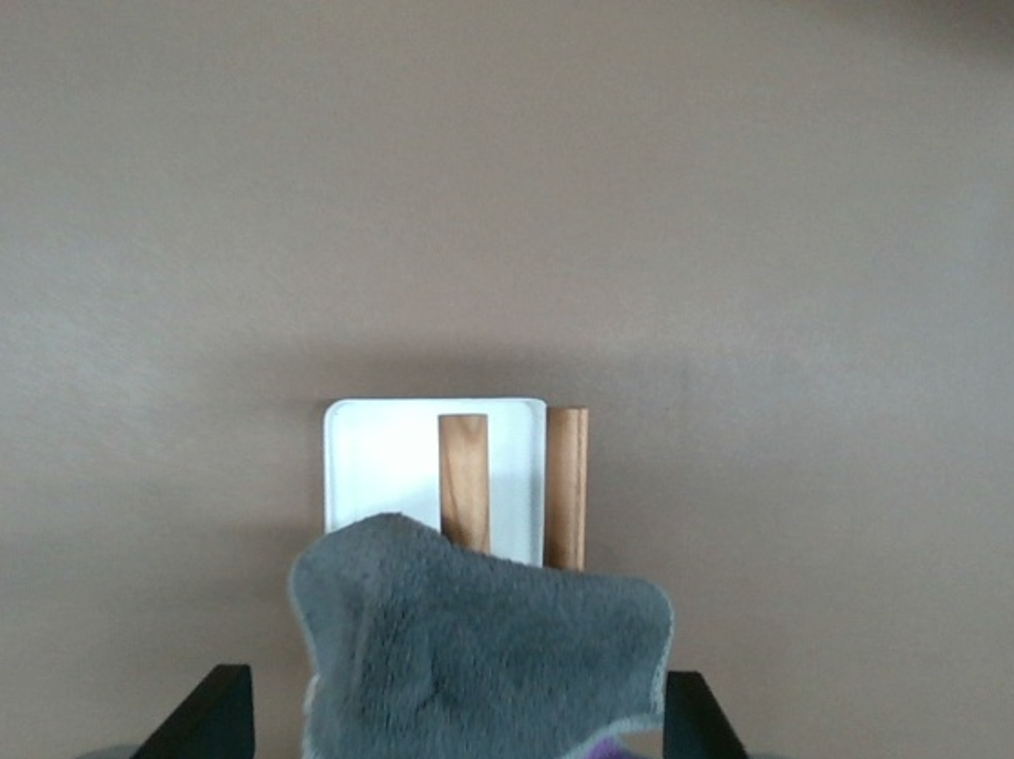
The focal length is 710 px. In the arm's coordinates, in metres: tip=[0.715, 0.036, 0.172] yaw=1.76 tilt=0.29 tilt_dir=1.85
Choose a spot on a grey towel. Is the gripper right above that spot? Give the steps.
Grey towel: at (474, 672)
Going straight down, the gripper lands at: (447, 684)
Gap right in the picture ≈ 0.007 m
Gap up in the picture ≈ 0.002 m
Picture right, in the arm's axes = (cos(yaw), sin(yaw)) = (cos(1.76), sin(1.76)) = (-0.188, 0.982)
Picture up, in the arm's axes = (-sin(yaw), cos(yaw)) = (-0.982, -0.188)
Move = gap right × picture right + gap up × picture up = 0.007 × (-0.188, 0.982) + 0.002 × (-0.982, -0.188) = (-0.003, 0.006) m
New position = tip + move = (0.715, 0.036) + (-0.003, 0.006) = (0.712, 0.042) m
Length of the move = √((-0.003)² + 0.006²) = 0.007 m
Lined up (within 0.02 m)? 0.007 < 0.02, so yes
